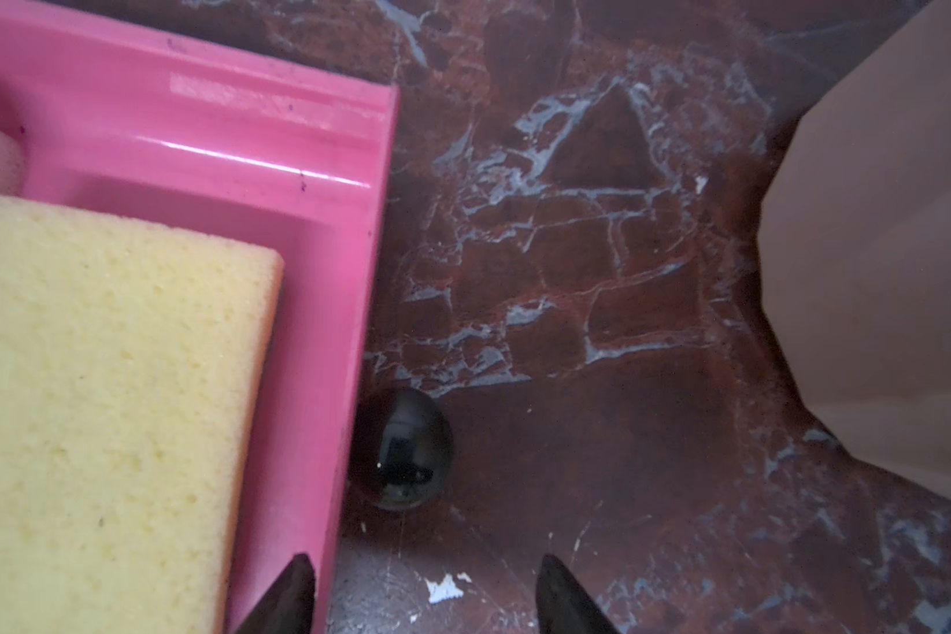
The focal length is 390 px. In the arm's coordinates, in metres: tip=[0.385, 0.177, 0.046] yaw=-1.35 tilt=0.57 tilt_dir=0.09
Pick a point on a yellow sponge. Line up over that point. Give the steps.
Yellow sponge: at (62, 586)
Going straight down, the gripper lands at: (415, 523)
Gap right in the image ≈ -0.087 m
Gap up in the image ≈ -0.003 m
Image right, in the arm's axes = (cos(yaw), sin(yaw)) = (cos(-1.35), sin(-1.35)) = (0.219, -0.976)
Image up, in the arm's axes = (-sin(yaw), cos(yaw)) = (0.976, 0.219)
Move = gap right × image right + gap up × image up = -0.087 × (0.219, -0.976) + (-0.003) × (0.976, 0.219) = (-0.022, 0.084) m
Goal = tip + move = (0.385, 0.177) + (-0.022, 0.084) = (0.363, 0.261) m
Length of the move = √((-0.022)² + 0.084²) = 0.087 m
Lined up already (within 0.02 m)? 0.087 ≥ 0.02, so no
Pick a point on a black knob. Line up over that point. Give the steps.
Black knob: at (402, 446)
Going straight down, the gripper lands at: (415, 523)
Gap right in the image ≈ -0.005 m
Gap up in the image ≈ 0.026 m
Image right, in the arm's axes = (cos(yaw), sin(yaw)) = (cos(-1.35), sin(-1.35)) = (0.219, -0.976)
Image up, in the arm's axes = (-sin(yaw), cos(yaw)) = (0.976, 0.219)
Move = gap right × image right + gap up × image up = -0.005 × (0.219, -0.976) + 0.026 × (0.976, 0.219) = (0.024, 0.011) m
Goal = tip + move = (0.385, 0.177) + (0.024, 0.011) = (0.409, 0.188) m
Length of the move = √(0.024² + 0.011²) = 0.026 m
Lined up already (within 0.02 m)? 0.026 ≥ 0.02, so no
